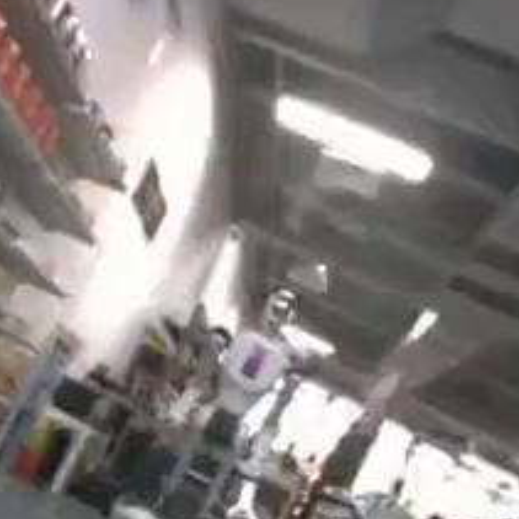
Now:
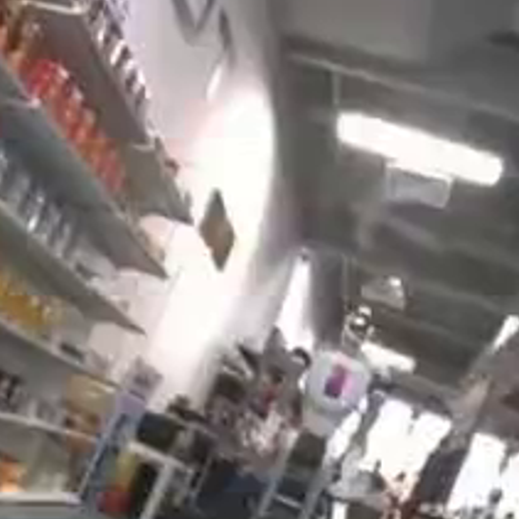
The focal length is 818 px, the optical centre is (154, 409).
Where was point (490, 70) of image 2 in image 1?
[427, 68]
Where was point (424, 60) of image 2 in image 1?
[365, 52]
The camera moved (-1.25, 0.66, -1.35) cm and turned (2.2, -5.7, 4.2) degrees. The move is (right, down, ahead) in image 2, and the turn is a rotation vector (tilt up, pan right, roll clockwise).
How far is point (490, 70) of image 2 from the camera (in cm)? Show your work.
In image 1: (427, 68)
Lens distortion: small
Corrected for the turn = (427, 68) rotated by (-2.2, 5.7, -4.2) degrees = (490, 70)
Shift in x = 490 − 490 = 0 px, too small to triangulate
Depth by eye ≈ 545.9 cm
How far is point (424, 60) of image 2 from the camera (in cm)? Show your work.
In image 1: (365, 52)
Lens distortion: small
Corrected for the turn = (365, 52) rotated by (-2.2, 5.7, -4.2) degrees = (424, 61)
Shift in y = 61 − 60 = 1 px, too small to triangulate
Depth by eye ≈ 563.6 cm
